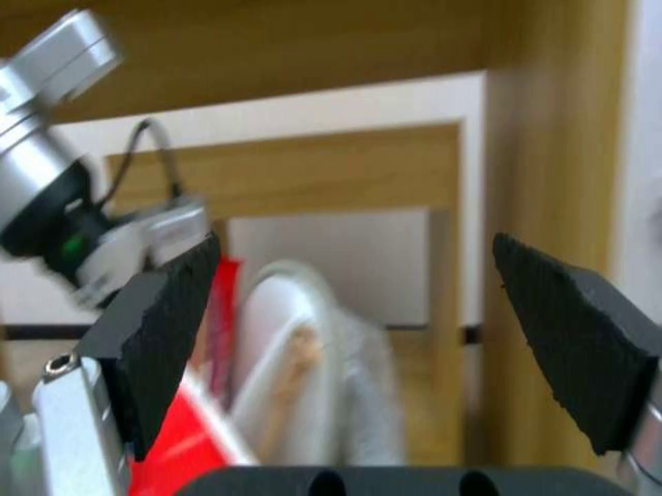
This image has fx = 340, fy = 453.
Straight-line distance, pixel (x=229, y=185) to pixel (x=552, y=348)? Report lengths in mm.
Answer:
496
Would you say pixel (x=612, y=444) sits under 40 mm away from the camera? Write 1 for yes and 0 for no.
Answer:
0
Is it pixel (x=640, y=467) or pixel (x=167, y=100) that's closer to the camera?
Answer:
pixel (x=640, y=467)
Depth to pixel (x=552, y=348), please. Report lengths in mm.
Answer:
94
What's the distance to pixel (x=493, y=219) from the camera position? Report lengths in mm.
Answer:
579
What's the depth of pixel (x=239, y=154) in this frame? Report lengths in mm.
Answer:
514
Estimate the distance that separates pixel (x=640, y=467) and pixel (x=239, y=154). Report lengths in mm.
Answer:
509
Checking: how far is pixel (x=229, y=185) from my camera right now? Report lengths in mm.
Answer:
526
